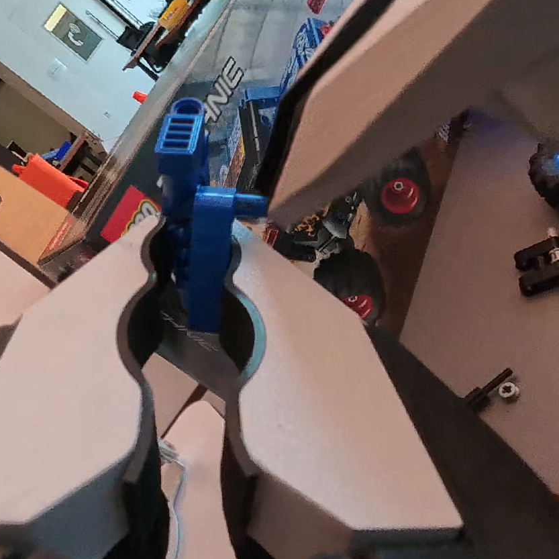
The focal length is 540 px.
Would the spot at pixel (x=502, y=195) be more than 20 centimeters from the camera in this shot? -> Yes
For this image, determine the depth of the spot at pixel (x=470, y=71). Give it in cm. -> Relative to the camera, the spot at pixel (x=470, y=71) sits at a depth of 8.5 centimeters.
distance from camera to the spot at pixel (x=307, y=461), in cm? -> Seen from the camera, the spot at pixel (x=307, y=461) lies at a depth of 7.3 centimeters.
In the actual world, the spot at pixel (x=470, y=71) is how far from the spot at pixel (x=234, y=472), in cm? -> The straight-line distance between the spot at pixel (x=470, y=71) and the spot at pixel (x=234, y=472) is 6.7 centimeters.
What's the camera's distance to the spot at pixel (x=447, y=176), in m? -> The camera sees the spot at pixel (x=447, y=176) at a depth of 0.394 meters.
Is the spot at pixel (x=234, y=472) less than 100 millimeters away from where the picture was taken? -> Yes
